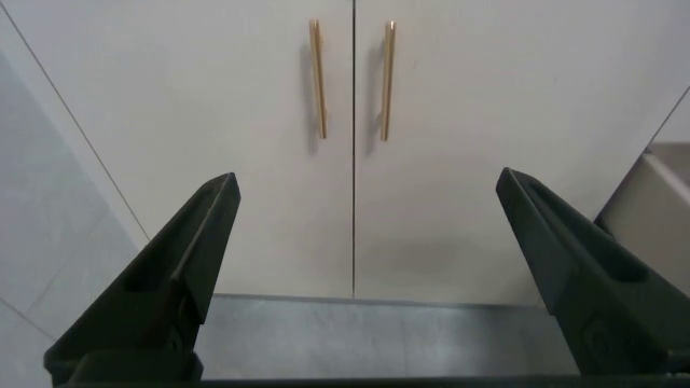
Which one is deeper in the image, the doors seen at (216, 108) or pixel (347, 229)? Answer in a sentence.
Checking pixel (347, 229) against the doors seen at (216, 108), the farther from the camera turns out to be pixel (347, 229).
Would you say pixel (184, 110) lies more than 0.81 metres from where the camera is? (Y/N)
N.
